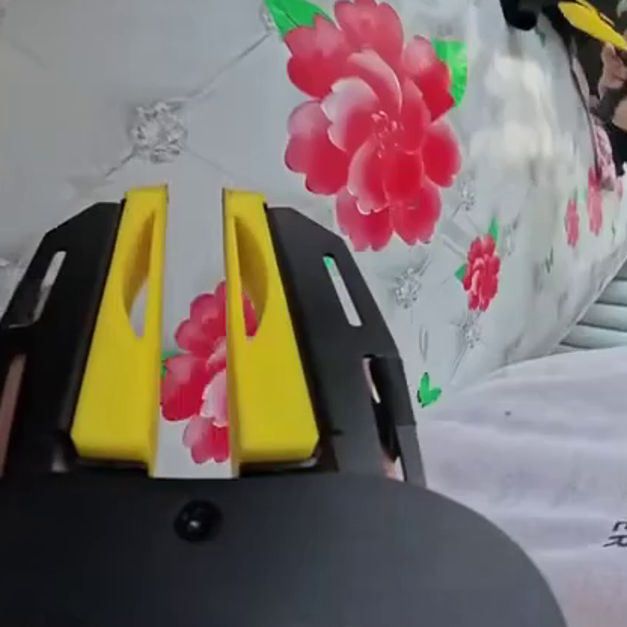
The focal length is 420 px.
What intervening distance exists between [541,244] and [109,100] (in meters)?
0.63

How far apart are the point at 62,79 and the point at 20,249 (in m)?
0.10

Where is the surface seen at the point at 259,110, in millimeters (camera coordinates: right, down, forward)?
(-33, -139, 268)

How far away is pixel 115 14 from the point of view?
190mm

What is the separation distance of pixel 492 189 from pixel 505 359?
231mm

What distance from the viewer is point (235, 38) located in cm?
24.5

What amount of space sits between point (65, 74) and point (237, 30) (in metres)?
0.13

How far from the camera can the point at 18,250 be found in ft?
0.63

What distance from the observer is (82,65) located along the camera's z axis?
0.19 metres

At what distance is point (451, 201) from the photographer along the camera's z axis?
428 mm

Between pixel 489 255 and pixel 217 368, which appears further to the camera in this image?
pixel 489 255

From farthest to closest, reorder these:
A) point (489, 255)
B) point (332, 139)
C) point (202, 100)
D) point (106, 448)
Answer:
point (489, 255) > point (332, 139) > point (202, 100) > point (106, 448)

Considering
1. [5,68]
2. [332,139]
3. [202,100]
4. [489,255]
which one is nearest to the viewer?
[5,68]

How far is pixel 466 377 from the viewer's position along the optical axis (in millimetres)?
506

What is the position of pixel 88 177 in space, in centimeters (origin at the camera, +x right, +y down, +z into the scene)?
(-12.7, -7.4, 20.7)

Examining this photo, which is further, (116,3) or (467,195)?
(467,195)

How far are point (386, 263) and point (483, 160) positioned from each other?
0.21m

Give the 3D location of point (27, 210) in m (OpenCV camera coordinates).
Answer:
(-0.155, -0.050, 0.190)

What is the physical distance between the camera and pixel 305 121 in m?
0.29

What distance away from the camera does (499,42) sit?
480mm

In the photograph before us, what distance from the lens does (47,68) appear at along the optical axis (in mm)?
175

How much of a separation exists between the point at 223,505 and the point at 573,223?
0.86m
